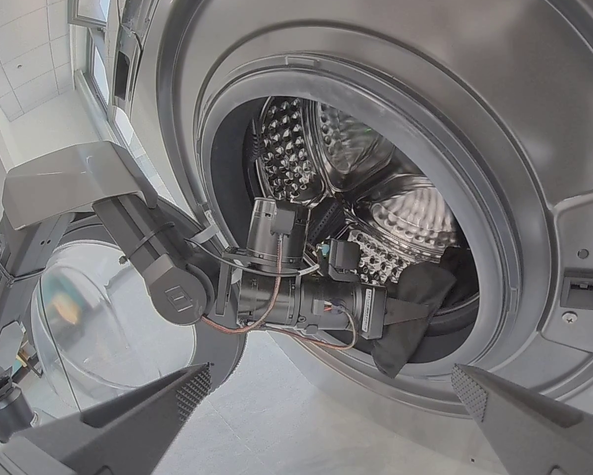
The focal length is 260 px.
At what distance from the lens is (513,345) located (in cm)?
12.1

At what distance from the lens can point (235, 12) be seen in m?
0.122

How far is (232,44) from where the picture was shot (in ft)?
0.466

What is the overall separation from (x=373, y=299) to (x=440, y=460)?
0.413 metres

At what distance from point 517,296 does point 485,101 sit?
3.88 inches

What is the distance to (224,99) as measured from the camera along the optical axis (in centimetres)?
17.0

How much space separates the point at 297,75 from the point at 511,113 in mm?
99

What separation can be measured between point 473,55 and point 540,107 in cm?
3.0

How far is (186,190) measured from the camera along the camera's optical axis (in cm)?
34.8

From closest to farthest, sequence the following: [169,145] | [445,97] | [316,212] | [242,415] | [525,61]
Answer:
[525,61], [445,97], [169,145], [316,212], [242,415]

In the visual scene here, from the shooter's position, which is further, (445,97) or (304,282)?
(304,282)

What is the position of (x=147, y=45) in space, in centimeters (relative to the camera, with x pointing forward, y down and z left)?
(18.8, -17.6, 14.3)

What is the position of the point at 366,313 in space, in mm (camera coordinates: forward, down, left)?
(228, 71, -64)

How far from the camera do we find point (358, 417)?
49.7 centimetres

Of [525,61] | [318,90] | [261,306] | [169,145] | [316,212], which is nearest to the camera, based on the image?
[525,61]

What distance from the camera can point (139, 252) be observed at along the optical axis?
20.5 cm

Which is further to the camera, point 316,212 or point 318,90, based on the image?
point 316,212

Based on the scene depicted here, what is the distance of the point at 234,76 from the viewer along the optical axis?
0.152 m

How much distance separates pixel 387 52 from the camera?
3.47 inches

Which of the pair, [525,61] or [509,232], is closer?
[525,61]

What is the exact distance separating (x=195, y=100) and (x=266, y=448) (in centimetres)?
70.9

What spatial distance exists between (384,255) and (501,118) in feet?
1.556

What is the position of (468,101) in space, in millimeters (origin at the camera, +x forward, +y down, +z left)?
(79, -53, -65)
